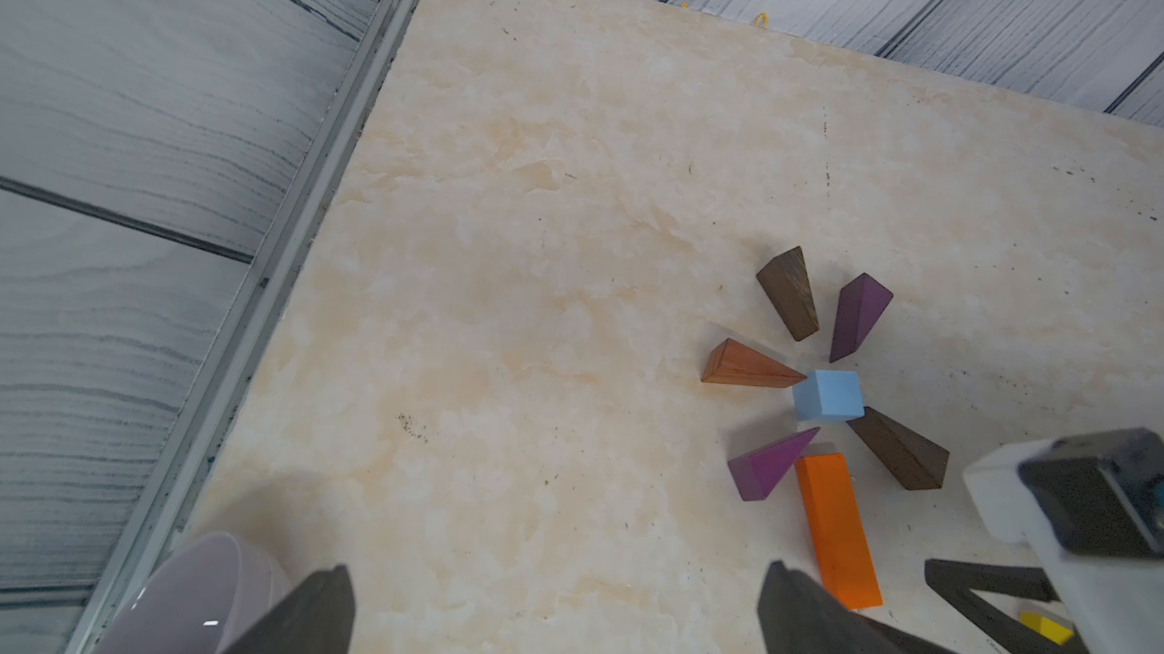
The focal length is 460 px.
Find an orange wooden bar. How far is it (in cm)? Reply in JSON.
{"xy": [844, 558], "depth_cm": 29.3}
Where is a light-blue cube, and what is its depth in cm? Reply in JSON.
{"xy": [826, 395], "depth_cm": 31.0}
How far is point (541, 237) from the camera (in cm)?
36.5
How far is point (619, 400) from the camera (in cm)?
32.8
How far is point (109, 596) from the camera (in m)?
0.306
